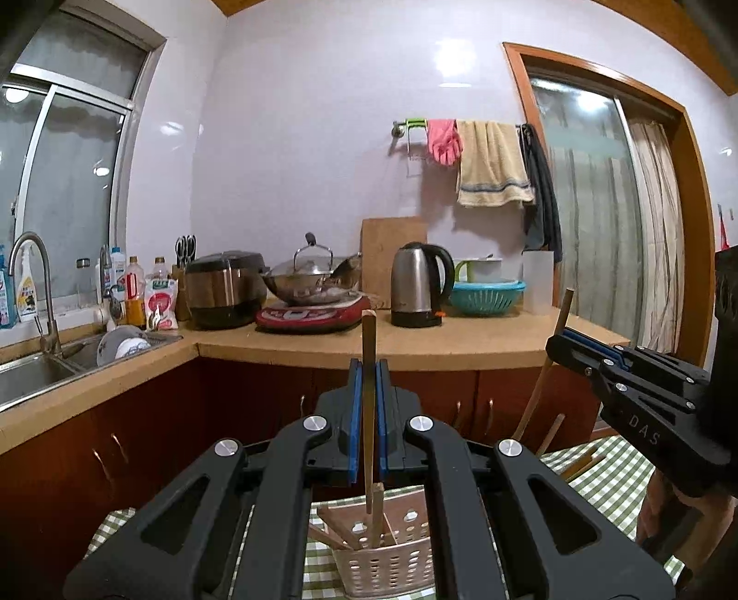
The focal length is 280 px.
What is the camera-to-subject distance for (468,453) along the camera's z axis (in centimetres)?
6.5

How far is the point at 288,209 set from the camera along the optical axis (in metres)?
1.18

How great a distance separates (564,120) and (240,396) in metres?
1.99

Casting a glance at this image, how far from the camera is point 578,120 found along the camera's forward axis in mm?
1066

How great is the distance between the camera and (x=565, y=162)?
114.6 centimetres

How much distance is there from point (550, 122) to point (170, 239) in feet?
6.98

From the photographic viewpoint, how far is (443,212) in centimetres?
106.7

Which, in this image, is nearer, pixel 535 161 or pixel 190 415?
pixel 190 415

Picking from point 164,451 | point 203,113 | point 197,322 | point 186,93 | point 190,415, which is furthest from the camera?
point 203,113

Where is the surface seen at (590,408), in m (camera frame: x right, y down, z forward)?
(0.566, 0.282, 0.521)

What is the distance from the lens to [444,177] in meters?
1.05

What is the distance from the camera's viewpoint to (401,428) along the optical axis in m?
0.08

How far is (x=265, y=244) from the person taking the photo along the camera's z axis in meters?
1.22

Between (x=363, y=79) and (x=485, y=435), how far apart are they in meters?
1.45

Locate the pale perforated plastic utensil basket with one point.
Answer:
(386, 561)

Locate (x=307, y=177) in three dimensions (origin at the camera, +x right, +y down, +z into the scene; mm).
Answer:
(-270, -528, 1147)

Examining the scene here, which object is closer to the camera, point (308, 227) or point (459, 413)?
point (459, 413)

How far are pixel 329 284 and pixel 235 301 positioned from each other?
31.1 centimetres
